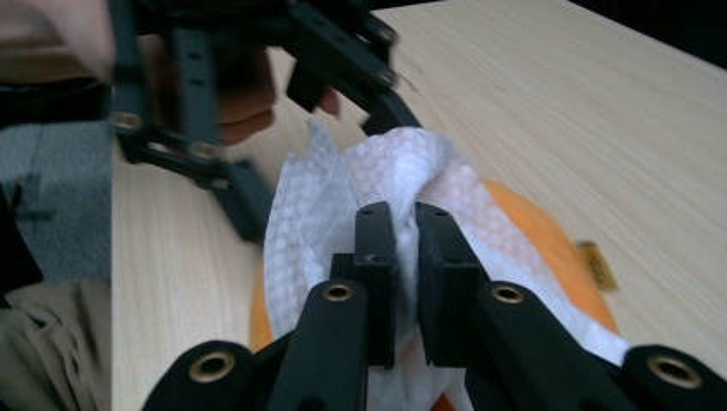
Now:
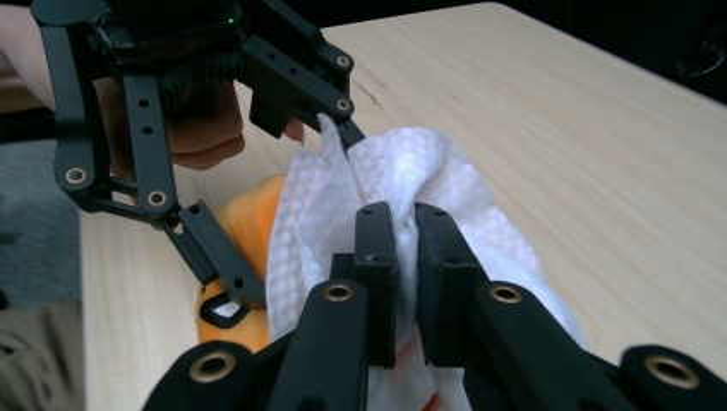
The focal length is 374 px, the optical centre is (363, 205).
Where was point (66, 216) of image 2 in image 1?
[98, 197]
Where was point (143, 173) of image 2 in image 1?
moved
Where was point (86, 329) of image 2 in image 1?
[114, 308]
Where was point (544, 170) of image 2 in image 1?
[595, 166]
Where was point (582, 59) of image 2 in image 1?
[636, 49]
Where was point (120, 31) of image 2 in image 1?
moved
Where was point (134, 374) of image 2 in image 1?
[160, 357]
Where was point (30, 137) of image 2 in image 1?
[68, 119]
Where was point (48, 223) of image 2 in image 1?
[82, 203]
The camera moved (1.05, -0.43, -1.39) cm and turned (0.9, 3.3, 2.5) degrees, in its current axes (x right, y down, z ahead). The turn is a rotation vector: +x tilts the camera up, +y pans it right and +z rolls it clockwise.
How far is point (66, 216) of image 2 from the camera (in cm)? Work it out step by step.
Match in image 1: (98, 197)
Lens distortion: small
Without the rotation = (98, 197) rotated by (-0.9, -3.3, -2.5) degrees = (64, 215)
Disparity in x = 64 - 66 = -2 px, too small to triangulate
Depth ~ 109.8 cm
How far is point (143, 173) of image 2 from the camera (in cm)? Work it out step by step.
Match in image 1: it moved, so can't triangulate
Depth ~ 12.2 cm
